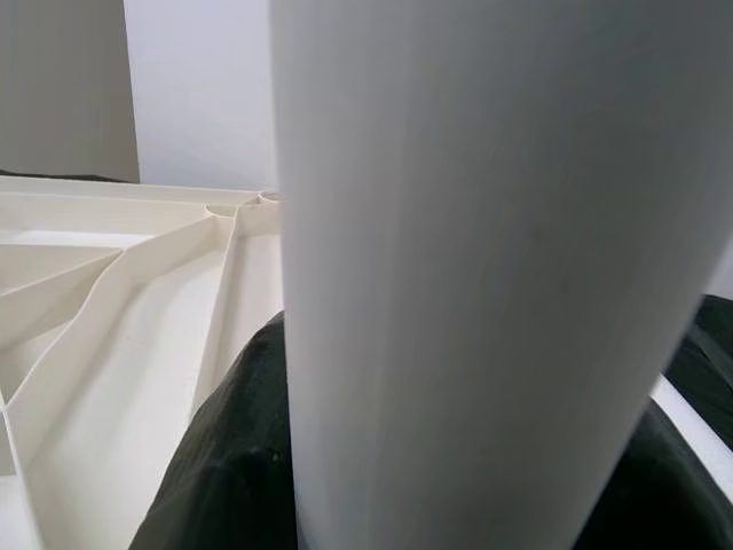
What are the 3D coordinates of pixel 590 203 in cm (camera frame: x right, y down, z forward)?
(2.1, -0.6, 4.2)

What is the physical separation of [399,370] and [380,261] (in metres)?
0.01

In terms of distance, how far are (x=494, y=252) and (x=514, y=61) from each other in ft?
0.06

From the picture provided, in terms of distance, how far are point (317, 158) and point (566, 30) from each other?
25 millimetres

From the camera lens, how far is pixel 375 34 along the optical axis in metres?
0.04

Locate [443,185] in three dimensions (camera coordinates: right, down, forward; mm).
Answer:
(7, -8, 43)

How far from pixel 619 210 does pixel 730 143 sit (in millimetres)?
12

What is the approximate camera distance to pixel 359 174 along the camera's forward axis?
45 mm

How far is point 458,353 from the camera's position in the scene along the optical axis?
0.05 metres

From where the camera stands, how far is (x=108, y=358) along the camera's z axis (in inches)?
8.59

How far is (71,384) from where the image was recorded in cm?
19.7

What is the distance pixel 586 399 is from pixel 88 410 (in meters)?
0.19

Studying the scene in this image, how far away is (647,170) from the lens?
4.2 cm

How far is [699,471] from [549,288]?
39 mm

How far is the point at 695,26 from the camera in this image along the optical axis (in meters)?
0.04

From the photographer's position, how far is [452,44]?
3.9 cm

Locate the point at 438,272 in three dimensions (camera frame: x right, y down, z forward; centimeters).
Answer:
(0.7, 0.0, 4.6)

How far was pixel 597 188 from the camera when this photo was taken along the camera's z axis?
42mm
